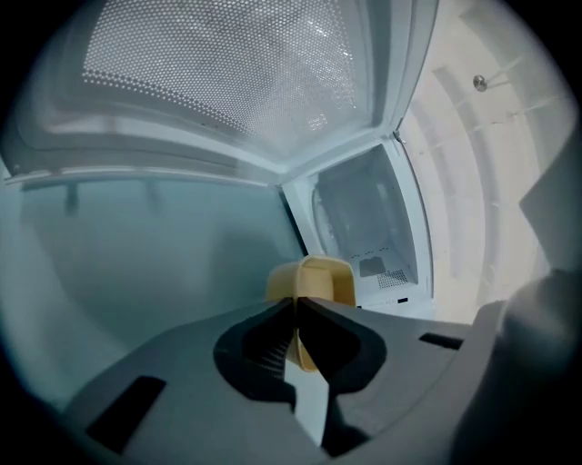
1. What's the distance to pixel (x=216, y=134) from the camera position?
A: 33 millimetres
B: 100 millimetres
C: 174 millimetres
D: 58 millimetres
B
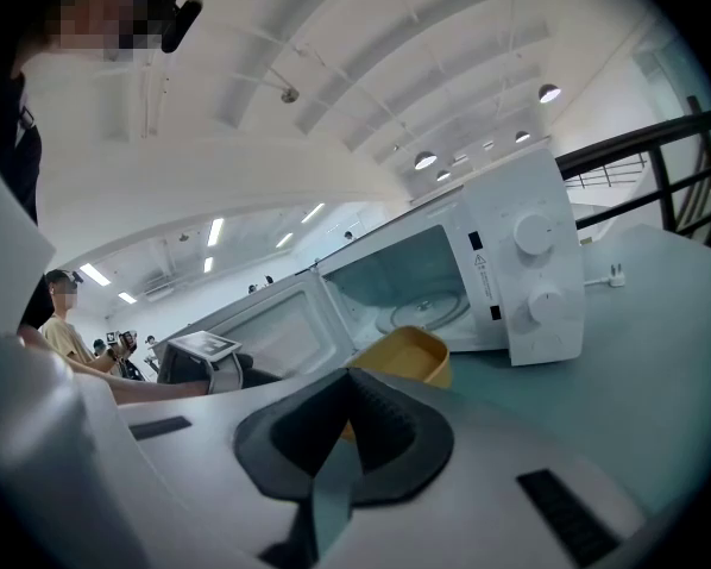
2. What's the distance to pixel (x=212, y=224) from the camera position?
A: 2971 millimetres
B: 1455 millimetres
C: 713 millimetres
D: 349 millimetres
A
